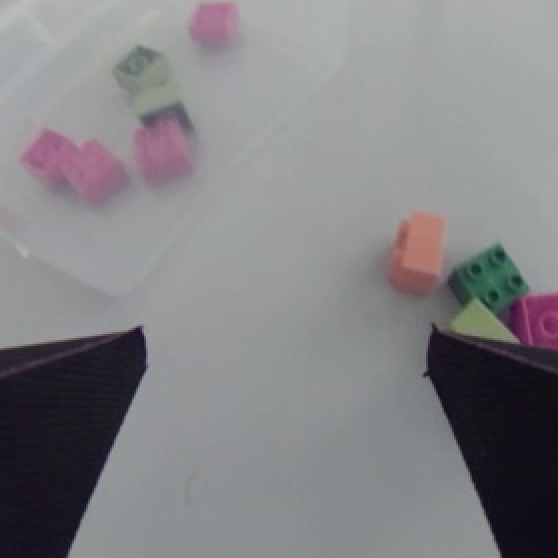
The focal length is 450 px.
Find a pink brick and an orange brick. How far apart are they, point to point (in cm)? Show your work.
Pink brick: pixel (547, 321), depth ≈ 20.1 cm
Orange brick: pixel (421, 231), depth ≈ 21.6 cm
Offset across the image ≈ 8.1 cm
Depth offset = 21.6 - 20.1 = 1.5 cm
Straight-line distance = √(offset across the image² + depth offset²) = √(8.1² + 1.5²) = 8.2 cm
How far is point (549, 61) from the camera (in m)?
0.305
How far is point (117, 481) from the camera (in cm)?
19.9
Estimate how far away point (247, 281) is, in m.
0.246
